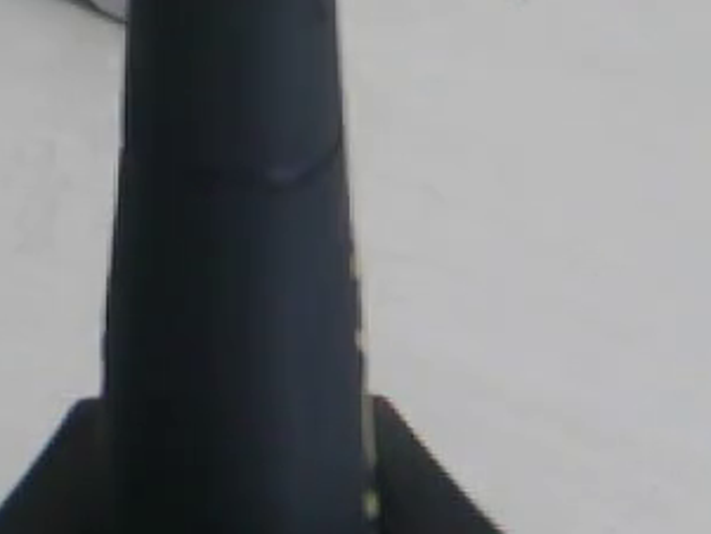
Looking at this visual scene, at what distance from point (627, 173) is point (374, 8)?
8.3 cm

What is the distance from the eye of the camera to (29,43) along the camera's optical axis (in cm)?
31.1

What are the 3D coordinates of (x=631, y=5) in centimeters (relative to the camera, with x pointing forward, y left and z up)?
(34.0, -7.8, 7.5)

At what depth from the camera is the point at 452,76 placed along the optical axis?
328 millimetres

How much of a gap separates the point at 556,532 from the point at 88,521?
239mm

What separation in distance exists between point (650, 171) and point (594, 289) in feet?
0.124

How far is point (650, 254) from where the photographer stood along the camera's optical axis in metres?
0.326

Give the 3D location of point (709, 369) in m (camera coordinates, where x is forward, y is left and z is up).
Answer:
(0.322, -0.091, -0.026)

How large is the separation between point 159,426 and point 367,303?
23.6 centimetres

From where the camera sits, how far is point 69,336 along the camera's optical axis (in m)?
0.298

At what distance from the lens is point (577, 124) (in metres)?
0.330

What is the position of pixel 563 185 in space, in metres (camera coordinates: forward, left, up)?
(0.326, -0.056, 0.023)

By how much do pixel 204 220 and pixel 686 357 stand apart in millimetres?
263

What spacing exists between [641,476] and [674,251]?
6.0cm

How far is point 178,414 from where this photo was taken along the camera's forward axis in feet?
0.247

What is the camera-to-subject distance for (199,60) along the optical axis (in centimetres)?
8.1

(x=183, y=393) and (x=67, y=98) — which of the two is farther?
(x=67, y=98)

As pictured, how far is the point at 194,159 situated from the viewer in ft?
0.260

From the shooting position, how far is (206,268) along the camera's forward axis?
0.253ft

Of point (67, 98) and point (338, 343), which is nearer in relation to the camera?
point (338, 343)
